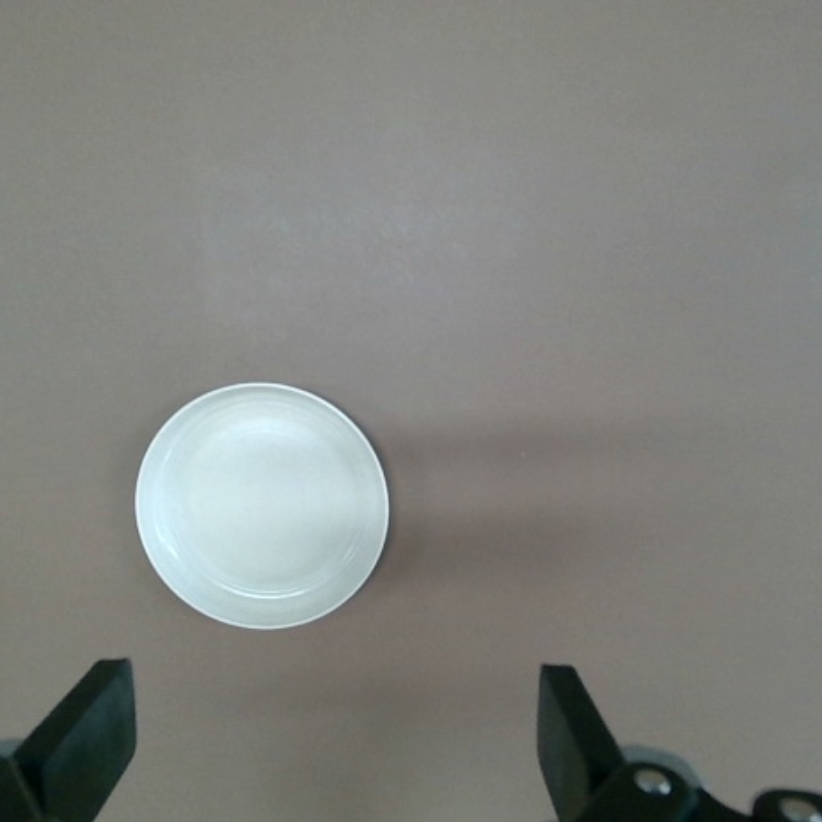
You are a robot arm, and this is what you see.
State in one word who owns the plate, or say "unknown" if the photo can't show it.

Unknown

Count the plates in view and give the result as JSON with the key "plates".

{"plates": 1}

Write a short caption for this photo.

Pale round plate near gripper fingers

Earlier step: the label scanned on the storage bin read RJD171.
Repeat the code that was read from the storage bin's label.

The code was RJD171.

Before I do anything, I need to know how wide the beige plate at (263, 506) is.

19.9 centimetres

